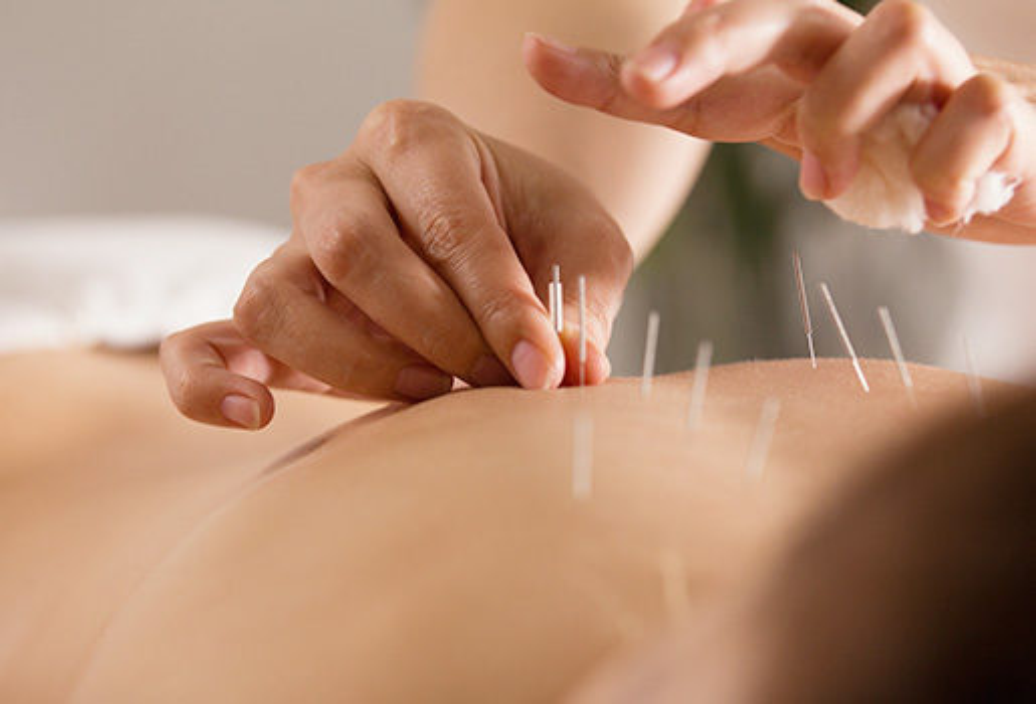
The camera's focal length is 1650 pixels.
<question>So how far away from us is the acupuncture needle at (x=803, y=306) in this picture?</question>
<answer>47.0cm</answer>
